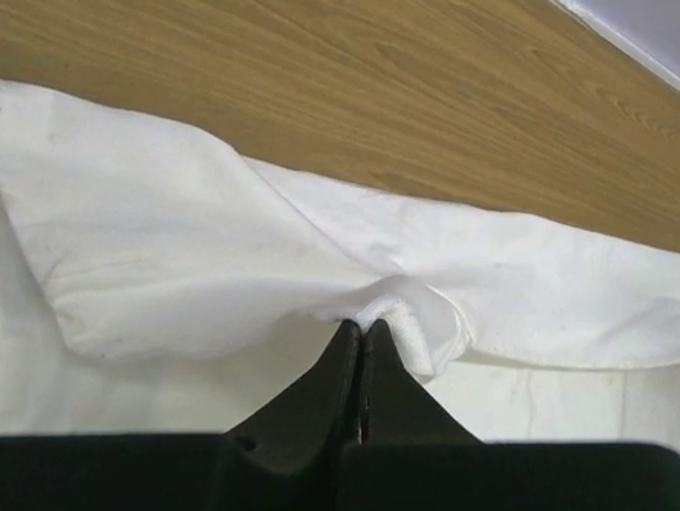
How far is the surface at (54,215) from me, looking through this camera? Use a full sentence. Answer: The surface at (54,215) has a depth from the camera of 27.2 cm.
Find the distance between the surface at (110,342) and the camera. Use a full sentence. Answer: The range from the camera to the surface at (110,342) is 27.4 cm.
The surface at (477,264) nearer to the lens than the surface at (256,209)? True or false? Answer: False.
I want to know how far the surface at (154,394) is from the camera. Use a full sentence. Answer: The estimated depth of the surface at (154,394) from the camera is 28.7 cm.
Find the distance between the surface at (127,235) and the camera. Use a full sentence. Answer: Seen from the camera, the surface at (127,235) lies at a depth of 28.5 cm.
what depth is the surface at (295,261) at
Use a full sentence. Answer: Measured from the camera, the surface at (295,261) is 31.7 cm away.
